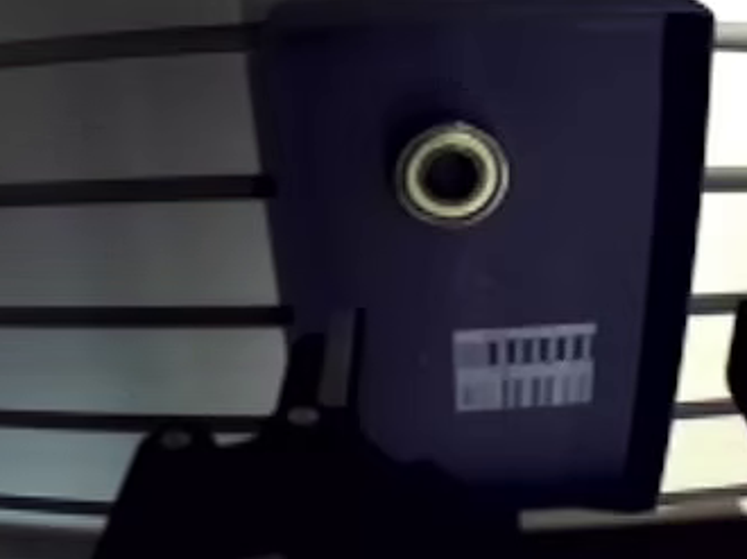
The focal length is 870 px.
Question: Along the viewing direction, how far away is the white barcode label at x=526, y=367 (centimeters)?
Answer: 30.6 cm

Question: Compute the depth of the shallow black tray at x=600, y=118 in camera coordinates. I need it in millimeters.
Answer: 264 mm

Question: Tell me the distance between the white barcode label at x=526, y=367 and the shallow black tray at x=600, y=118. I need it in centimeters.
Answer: 9.5 cm

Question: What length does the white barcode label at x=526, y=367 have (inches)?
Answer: 2.0 in

